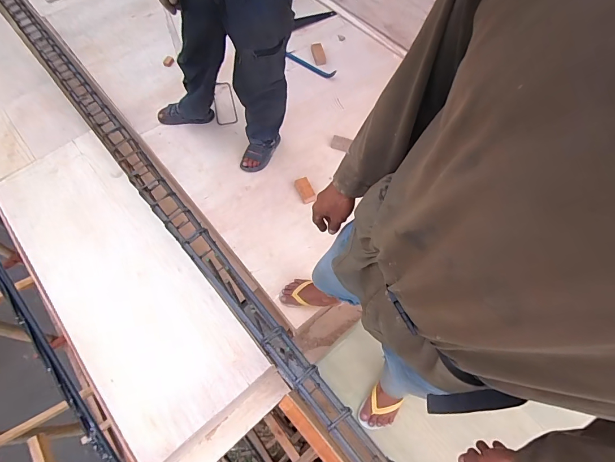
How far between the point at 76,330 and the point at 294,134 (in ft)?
4.10

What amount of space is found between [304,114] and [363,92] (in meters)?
0.39

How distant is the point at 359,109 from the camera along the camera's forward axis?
1.81m

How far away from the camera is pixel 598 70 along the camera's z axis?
0.437 ft

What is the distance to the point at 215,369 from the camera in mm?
1256

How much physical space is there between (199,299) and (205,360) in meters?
0.24

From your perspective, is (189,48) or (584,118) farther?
(189,48)

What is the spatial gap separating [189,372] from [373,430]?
710 mm

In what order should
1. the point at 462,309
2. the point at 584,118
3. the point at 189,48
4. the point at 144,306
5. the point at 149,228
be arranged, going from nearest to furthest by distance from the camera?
the point at 584,118, the point at 462,309, the point at 189,48, the point at 144,306, the point at 149,228

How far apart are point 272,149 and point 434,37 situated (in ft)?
4.56

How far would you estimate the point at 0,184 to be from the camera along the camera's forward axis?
1.59m

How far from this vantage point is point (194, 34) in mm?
1162

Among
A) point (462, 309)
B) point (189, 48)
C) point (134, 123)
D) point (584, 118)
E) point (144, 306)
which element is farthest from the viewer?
point (134, 123)

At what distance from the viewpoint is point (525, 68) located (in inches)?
6.34

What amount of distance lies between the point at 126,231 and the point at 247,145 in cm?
69.7

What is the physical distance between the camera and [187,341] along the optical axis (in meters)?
1.34

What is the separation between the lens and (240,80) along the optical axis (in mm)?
1206

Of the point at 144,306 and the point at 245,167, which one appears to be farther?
the point at 245,167

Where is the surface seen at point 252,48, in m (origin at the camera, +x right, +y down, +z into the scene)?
(-0.176, -0.583, 1.071)

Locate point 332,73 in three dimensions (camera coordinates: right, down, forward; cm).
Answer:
(15.0, -93.5, 199.6)

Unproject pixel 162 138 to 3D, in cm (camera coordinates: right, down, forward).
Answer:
(-73.8, -46.8, 170.6)

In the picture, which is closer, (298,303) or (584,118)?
(584,118)

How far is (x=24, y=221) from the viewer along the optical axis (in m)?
1.51
